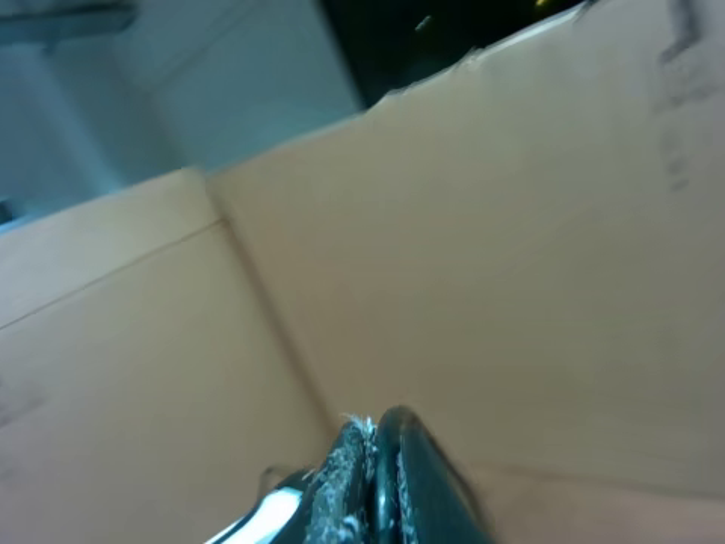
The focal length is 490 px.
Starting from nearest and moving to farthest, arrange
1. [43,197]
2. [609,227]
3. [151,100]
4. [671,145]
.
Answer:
1. [671,145]
2. [609,227]
3. [43,197]
4. [151,100]

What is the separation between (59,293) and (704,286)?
1024 mm

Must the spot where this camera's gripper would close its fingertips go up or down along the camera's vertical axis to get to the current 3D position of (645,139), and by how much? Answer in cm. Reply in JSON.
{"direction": "up", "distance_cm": 19.3}

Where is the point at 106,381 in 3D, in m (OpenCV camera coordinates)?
(-0.474, 0.204, 0.939)

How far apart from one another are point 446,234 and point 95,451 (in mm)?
742

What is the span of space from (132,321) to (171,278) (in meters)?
0.12

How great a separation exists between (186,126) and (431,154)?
249.4 cm

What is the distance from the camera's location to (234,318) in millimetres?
1133

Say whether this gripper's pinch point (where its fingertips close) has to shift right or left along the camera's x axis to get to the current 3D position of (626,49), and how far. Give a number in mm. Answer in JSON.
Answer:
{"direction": "right", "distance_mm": 293}

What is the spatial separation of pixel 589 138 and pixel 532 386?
43.0 centimetres

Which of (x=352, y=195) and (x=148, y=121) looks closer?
(x=352, y=195)

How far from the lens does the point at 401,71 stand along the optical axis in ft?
6.01

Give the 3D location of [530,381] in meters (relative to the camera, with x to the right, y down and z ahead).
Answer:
(0.289, 0.188, 0.822)

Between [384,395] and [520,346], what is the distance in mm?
373

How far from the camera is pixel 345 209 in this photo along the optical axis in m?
0.90

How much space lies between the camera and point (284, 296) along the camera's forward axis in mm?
1122

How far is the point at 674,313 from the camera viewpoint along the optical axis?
2.081 feet

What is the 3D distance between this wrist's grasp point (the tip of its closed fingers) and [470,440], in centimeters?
95.7

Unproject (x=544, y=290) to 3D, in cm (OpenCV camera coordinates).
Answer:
(27.9, 2.9, 73.3)

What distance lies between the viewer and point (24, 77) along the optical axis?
2743 mm

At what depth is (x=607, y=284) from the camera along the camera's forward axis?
66.9cm

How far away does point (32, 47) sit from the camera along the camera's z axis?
2773mm

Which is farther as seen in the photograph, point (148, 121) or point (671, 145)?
point (148, 121)

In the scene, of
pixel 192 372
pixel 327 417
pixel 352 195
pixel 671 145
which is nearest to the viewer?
pixel 671 145

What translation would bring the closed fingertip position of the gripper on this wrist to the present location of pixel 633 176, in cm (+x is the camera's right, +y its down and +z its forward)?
(33.2, -15.4, 49.2)

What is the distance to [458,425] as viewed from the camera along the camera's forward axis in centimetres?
97.6
